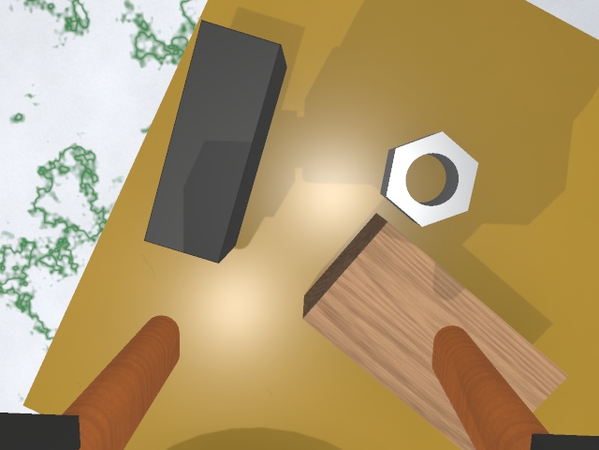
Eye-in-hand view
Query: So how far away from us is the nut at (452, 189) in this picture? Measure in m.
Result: Maybe 0.184 m.
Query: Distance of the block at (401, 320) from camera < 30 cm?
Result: yes
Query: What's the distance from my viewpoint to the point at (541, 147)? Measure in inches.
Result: Maybe 7.6 in.
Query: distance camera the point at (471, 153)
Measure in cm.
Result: Estimated at 19.5 cm.
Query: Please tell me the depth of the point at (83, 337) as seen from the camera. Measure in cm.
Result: Depth: 21.0 cm.
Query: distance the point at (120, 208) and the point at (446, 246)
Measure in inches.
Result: Approximately 5.6 in.
